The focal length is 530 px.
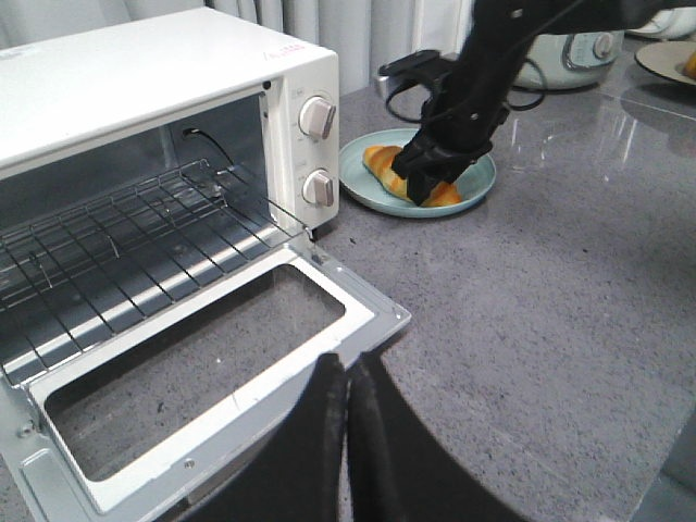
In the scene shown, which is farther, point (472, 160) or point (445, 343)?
point (472, 160)

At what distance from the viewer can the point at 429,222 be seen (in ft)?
2.006

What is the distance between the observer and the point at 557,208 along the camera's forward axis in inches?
24.96

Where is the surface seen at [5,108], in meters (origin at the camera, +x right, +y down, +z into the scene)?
(-0.229, -0.088, 0.362)

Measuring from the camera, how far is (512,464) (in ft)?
1.253

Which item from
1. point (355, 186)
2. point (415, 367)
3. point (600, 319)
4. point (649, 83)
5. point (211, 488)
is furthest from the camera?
point (649, 83)

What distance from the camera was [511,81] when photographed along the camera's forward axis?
0.490 m

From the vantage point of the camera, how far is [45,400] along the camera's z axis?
0.376m

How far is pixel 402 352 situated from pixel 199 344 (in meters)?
0.176

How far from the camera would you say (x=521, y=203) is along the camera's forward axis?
25.19 inches

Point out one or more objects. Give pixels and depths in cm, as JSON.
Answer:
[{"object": "white rice cooker", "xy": [567, 54], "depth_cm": 84.3}, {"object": "open door", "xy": [359, 315], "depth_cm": 45.1}]

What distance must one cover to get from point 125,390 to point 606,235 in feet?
1.653

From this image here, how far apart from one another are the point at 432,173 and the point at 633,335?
0.837ft

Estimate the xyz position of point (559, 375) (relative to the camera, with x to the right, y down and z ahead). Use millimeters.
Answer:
(173, 112, 444)

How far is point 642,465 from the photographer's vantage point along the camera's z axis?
0.381m

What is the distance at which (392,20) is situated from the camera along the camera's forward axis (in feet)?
2.925

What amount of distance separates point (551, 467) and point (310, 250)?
0.267 meters

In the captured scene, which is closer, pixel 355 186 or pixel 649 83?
pixel 355 186
